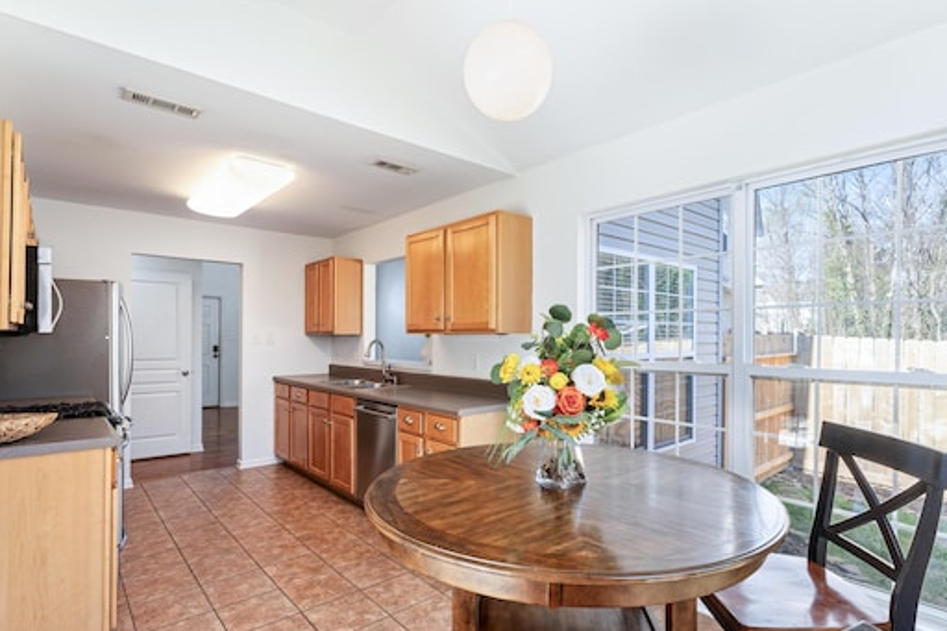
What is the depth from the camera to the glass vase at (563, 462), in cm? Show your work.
Edge pixels: (535, 474), (585, 474)
Physical size parallel to the image plane ~ 15.4 cm
Size in pixels = 585 - 535 = 50 px
Focal length ~ 510 px
Distance = focal length * physical size / size in pixels = 510 * 15.4 / 50 = 157.1 cm
